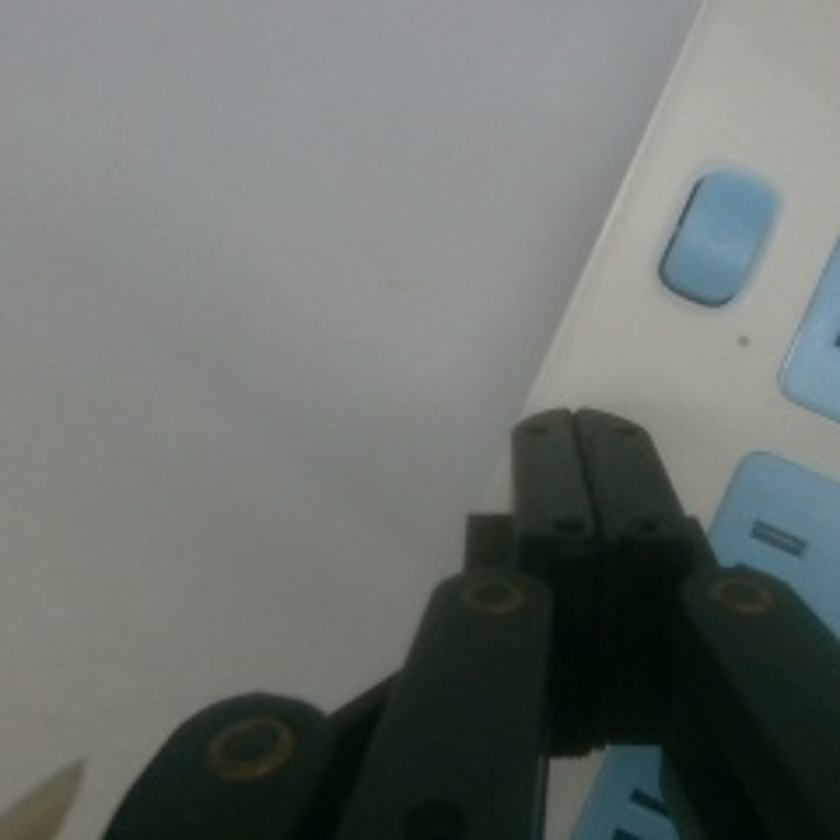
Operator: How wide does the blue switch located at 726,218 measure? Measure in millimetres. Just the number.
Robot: 12
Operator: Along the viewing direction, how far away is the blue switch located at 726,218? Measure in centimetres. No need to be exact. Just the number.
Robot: 11
